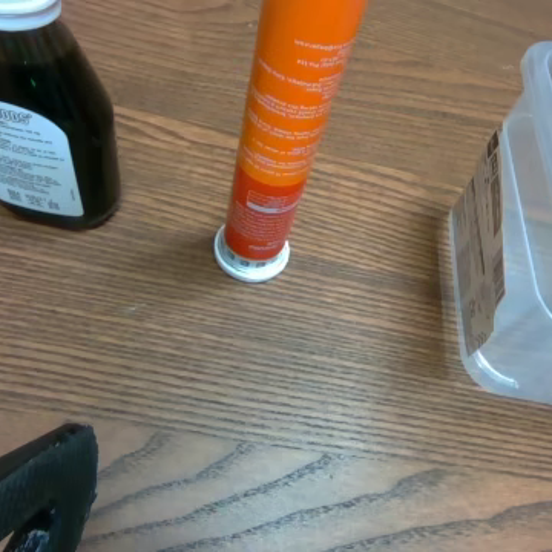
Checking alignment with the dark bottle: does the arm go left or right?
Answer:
Left.
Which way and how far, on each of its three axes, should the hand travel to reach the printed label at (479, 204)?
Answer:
It needs 0.068 m to the right, 0.002 m up and 0.150 m forward.
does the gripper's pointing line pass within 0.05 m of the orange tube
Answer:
no
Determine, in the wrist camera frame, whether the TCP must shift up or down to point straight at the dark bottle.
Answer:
Up, as the camera sees it.
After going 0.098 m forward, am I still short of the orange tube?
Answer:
no
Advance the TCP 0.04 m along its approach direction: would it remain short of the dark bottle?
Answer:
yes
